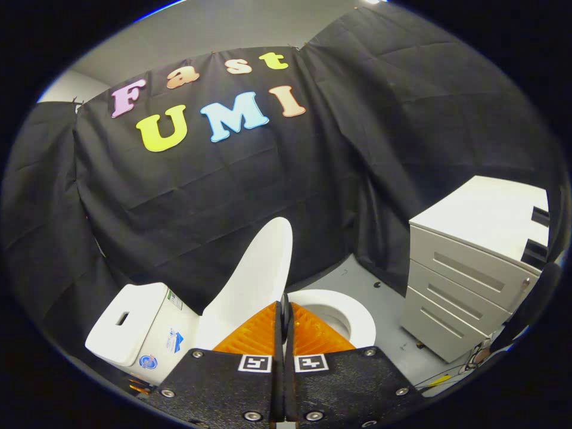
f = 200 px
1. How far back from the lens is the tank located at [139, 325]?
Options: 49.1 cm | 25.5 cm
25.5 cm
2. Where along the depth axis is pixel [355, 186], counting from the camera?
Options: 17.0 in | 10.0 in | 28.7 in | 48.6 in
48.6 in
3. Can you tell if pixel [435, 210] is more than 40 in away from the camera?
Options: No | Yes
No
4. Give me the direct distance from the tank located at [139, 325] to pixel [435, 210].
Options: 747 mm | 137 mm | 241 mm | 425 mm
747 mm
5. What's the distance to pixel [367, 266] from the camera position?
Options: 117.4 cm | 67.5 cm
117.4 cm
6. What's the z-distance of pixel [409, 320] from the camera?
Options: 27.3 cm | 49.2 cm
49.2 cm
